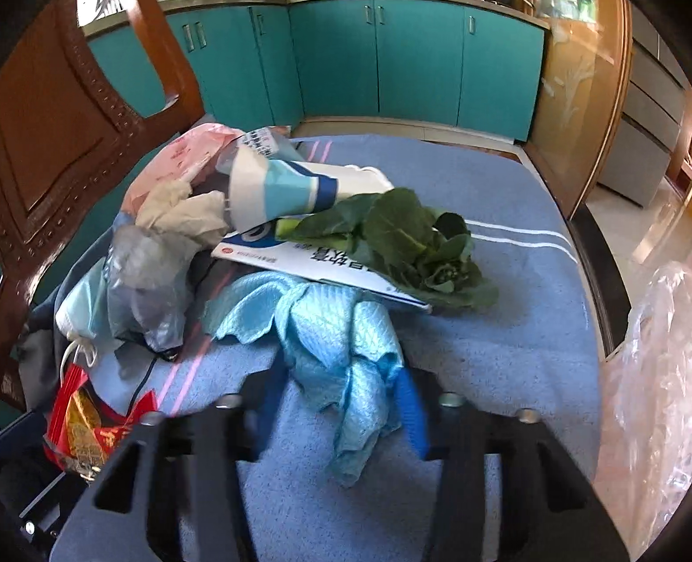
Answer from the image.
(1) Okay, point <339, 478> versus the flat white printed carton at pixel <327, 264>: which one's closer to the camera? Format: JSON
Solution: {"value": "point <339, 478>"}
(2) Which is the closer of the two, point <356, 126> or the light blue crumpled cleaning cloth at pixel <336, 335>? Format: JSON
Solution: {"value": "light blue crumpled cleaning cloth at pixel <336, 335>"}
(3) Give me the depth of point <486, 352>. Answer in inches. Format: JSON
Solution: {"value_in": 4.7}
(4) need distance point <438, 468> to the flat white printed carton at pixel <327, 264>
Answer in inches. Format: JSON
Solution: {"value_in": 4.5}
